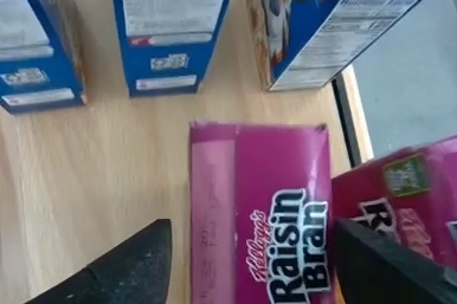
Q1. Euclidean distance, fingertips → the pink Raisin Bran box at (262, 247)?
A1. 0.8 cm

